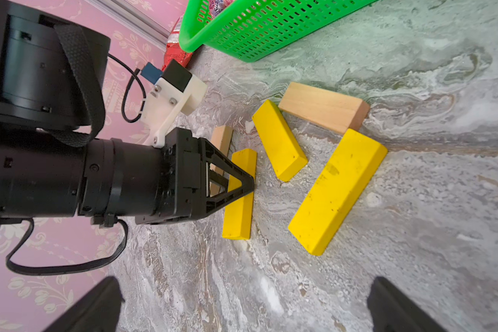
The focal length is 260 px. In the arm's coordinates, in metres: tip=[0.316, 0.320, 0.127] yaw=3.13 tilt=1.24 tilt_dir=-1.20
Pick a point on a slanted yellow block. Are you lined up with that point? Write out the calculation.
Slanted yellow block: pixel (285, 154)
Spot straight below the gripper: (380, 311)
Offset right in the picture ~ -0.045 m
Offset up in the picture ~ 0.120 m
Picture right, in the arm's axes = (cos(yaw), sin(yaw)) = (cos(3.13), sin(3.13)) = (-1.000, 0.012)
Picture up, in the arm's axes = (-sin(yaw), cos(yaw)) = (-0.012, -1.000)
Move = offset right * picture right + offset up * picture up = -0.045 * (-1.000, 0.012) + 0.120 * (-0.012, -1.000) = (0.044, -0.121) m
Target = tip + move = (0.316, 0.320) + (0.044, -0.121) = (0.360, 0.199) m
Distance to move = sqrt(0.044**2 + (-0.121)**2) = 0.129 m
Lined up (within 0.02 m)? 0.129 >= 0.02, so no
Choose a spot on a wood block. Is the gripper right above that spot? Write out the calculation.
Wood block: pixel (336, 111)
Spot straight below the gripper: (380, 311)
Offset right in the picture ~ 0.011 m (as if seen from straight overhead; perspective puts the point's pixel left of the landing spot)
Offset up in the picture ~ 0.133 m
Picture right, in the arm's axes = (cos(yaw), sin(yaw)) = (cos(3.13), sin(3.13)) = (-1.000, 0.012)
Picture up, in the arm's axes = (-sin(yaw), cos(yaw)) = (-0.012, -1.000)
Move = offset right * picture right + offset up * picture up = 0.011 * (-1.000, 0.012) + 0.133 * (-0.012, -1.000) = (-0.013, -0.133) m
Target = tip + move = (0.316, 0.320) + (-0.013, -0.133) = (0.303, 0.187) m
Distance to move = sqrt((-0.013)**2 + (-0.133)**2) = 0.134 m
Lined up (within 0.02 m)? 0.134 >= 0.02, so no
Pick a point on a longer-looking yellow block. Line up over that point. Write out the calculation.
Longer-looking yellow block: pixel (359, 154)
Spot straight below the gripper: (380, 311)
Offset right in the picture ~ 0.019 m (as if seen from straight overhead; perspective puts the point's pixel left of the landing spot)
Offset up in the picture ~ 0.090 m
Picture right, in the arm's axes = (cos(yaw), sin(yaw)) = (cos(3.13), sin(3.13)) = (-1.000, 0.012)
Picture up, in the arm's axes = (-sin(yaw), cos(yaw)) = (-0.012, -1.000)
Move = offset right * picture right + offset up * picture up = 0.019 * (-1.000, 0.012) + 0.090 * (-0.012, -1.000) = (-0.020, -0.090) m
Target = tip + move = (0.316, 0.320) + (-0.020, -0.090) = (0.296, 0.230) m
Distance to move = sqrt((-0.020)**2 + (-0.090)**2) = 0.092 m
Already lined up (within 0.02 m)? 0.092 >= 0.02, so no
